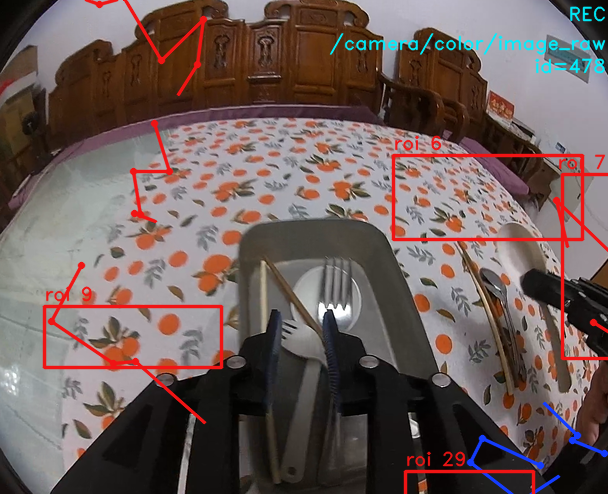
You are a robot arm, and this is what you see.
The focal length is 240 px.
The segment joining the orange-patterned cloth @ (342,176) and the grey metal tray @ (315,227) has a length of 18.5 centimeters.
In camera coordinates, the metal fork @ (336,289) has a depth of 18.3 centimeters.
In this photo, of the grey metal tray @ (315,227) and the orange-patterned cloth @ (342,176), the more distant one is the orange-patterned cloth.
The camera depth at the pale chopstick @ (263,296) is 20.0 centimeters.
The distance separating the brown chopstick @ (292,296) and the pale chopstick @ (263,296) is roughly 2.8 centimeters.
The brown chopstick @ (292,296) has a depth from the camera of 18.8 centimeters.
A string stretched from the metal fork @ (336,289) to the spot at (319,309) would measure 2.1 centimeters.
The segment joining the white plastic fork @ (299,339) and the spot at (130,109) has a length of 142.9 centimeters.
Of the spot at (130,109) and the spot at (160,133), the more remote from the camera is the spot at (130,109).
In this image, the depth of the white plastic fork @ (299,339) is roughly 16.3 centimeters.
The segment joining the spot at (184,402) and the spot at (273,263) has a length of 16.3 centimeters.
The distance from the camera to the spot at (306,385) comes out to 14.0 centimeters.
